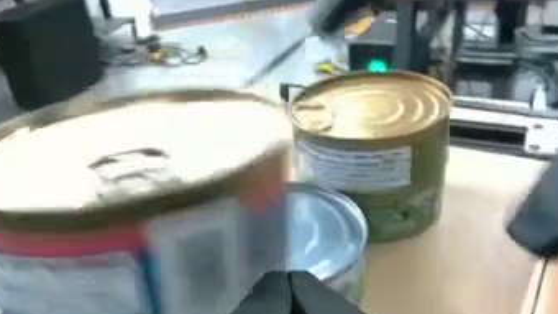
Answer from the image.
Q1. What's the distance between the gripper's fingertips and the can at (368, 117) (centimetres)? Round it. Tell me briefly.
A1. Right now, the can at (368, 117) is 19 cm from the gripper tips.

